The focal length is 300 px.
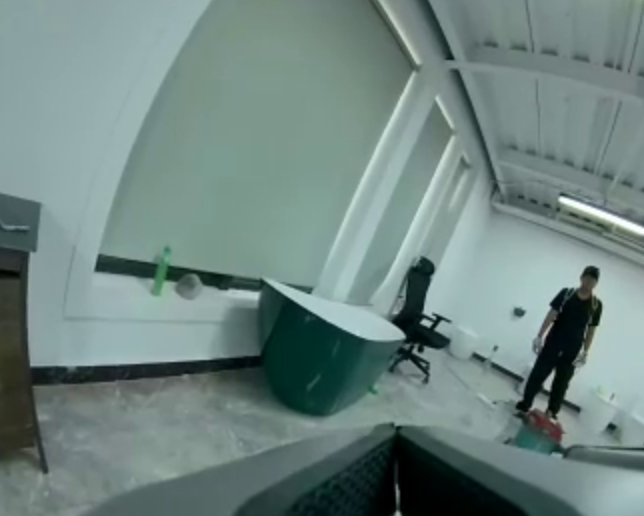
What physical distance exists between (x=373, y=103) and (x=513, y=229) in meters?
3.679

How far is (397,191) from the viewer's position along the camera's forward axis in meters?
2.761

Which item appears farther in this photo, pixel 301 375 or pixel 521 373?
pixel 521 373

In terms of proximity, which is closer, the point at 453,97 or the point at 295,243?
the point at 295,243

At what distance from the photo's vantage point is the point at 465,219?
12.834 feet

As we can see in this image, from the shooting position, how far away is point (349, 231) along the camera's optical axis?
2.450 meters

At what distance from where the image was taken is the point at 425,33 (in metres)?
2.002

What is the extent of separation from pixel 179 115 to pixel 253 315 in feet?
3.874

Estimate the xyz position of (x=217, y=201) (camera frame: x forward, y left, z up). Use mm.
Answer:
(1672, 577, 312)

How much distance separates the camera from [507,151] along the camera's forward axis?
3.370 m

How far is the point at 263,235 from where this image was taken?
1975mm

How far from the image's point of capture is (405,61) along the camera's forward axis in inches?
86.51

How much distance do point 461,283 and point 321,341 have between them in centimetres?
406.9

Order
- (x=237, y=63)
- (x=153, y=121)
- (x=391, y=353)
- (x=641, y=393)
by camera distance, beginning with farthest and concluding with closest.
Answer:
(x=641, y=393)
(x=391, y=353)
(x=237, y=63)
(x=153, y=121)

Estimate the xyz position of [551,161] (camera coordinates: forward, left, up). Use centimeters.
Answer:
(299.8, -275.8, 128.7)

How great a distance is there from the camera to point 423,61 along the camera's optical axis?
221.9cm

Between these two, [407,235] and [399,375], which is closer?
[399,375]

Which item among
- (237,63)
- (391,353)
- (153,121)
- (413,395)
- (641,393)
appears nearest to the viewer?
(153,121)

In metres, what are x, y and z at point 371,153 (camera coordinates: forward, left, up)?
(2.377, -0.373, 0.856)

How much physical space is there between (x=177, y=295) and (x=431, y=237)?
3081 millimetres

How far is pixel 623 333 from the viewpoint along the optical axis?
9.981ft

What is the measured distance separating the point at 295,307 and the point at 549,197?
4452 millimetres

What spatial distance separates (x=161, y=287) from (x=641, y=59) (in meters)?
3.238
